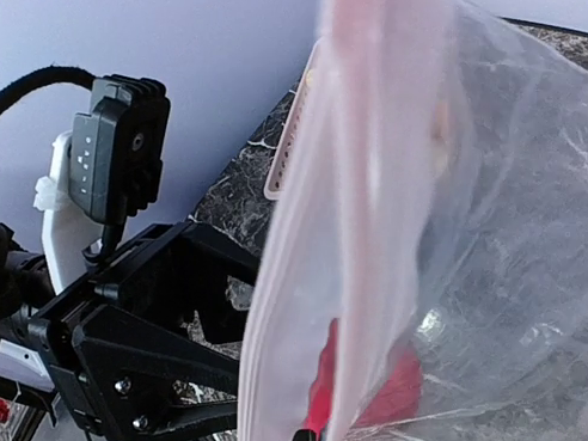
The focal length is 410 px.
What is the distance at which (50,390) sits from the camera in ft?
2.197

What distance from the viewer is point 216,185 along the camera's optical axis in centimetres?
68.1

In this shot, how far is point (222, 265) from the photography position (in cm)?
18.9

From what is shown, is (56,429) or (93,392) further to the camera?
(56,429)

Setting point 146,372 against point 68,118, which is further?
point 68,118

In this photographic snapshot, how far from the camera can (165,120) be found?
152 mm

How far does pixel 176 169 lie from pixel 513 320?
1.886 ft

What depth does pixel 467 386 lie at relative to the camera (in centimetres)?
27.3

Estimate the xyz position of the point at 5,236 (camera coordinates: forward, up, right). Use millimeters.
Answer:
(176, -6, -149)

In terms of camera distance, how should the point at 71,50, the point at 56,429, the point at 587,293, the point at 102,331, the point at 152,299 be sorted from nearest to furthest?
1. the point at 102,331
2. the point at 152,299
3. the point at 587,293
4. the point at 71,50
5. the point at 56,429

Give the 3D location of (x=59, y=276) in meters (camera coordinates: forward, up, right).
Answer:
(0.154, -0.023, -0.100)

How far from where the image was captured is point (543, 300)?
276 millimetres

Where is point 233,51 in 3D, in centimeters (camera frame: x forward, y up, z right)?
(66.9, 29.3, -10.7)

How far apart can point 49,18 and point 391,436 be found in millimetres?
654

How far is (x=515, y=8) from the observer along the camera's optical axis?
1.625ft

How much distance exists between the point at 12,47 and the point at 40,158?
17.4 centimetres

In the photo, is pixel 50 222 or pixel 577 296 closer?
pixel 50 222

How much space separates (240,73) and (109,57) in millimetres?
235

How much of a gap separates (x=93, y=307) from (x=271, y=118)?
583mm

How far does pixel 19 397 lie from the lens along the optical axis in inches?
24.17

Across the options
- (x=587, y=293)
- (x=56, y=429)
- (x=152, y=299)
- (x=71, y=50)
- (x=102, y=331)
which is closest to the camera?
(x=102, y=331)

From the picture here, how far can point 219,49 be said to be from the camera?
2.134ft

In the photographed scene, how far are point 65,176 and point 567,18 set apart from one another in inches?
24.19
